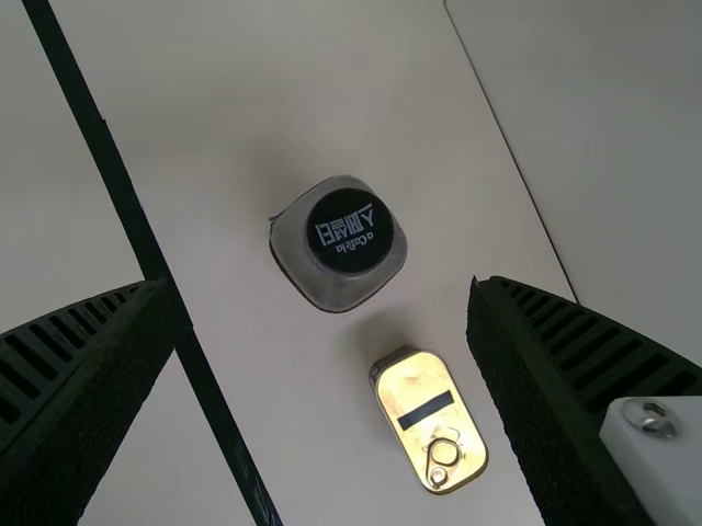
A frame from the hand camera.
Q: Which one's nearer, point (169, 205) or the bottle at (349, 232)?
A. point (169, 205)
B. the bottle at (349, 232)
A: B.
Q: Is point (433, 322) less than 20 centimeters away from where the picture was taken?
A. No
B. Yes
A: A.
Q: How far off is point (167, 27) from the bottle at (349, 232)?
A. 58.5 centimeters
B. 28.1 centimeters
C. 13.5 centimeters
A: B.
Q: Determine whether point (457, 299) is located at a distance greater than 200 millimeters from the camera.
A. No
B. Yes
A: B.
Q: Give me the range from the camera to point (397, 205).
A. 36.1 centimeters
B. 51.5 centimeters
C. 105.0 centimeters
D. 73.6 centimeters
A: A.
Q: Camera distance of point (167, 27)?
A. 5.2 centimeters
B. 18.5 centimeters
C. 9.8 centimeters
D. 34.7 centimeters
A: D.
